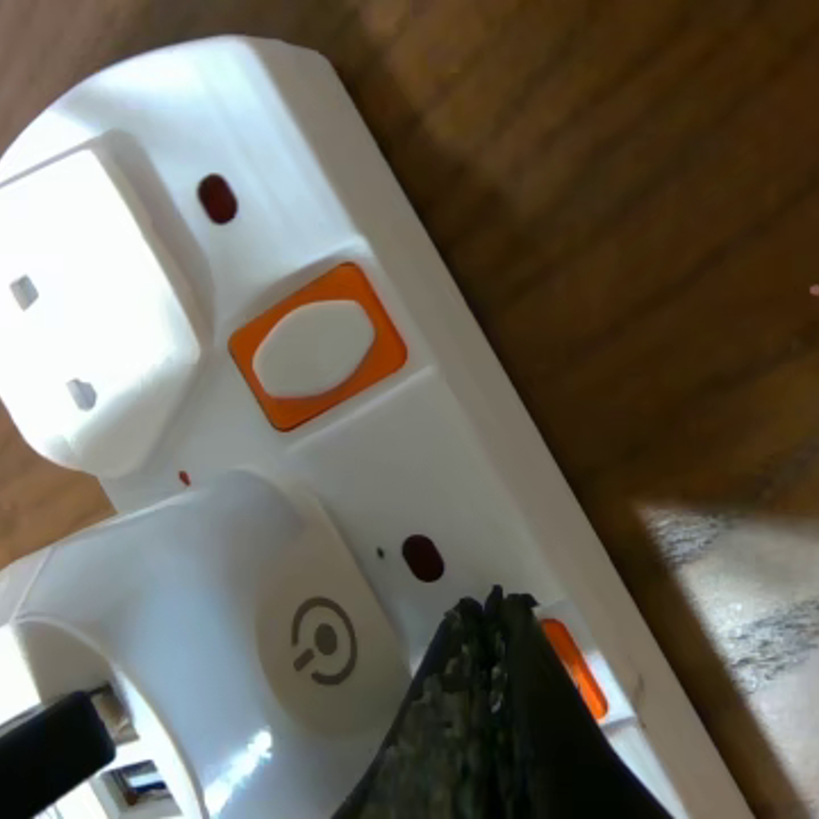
Teleop here, how wide is the orange switch seen at column 319, row 349 so I can set the jaws? Answer in m. Digits only. -> 0.021
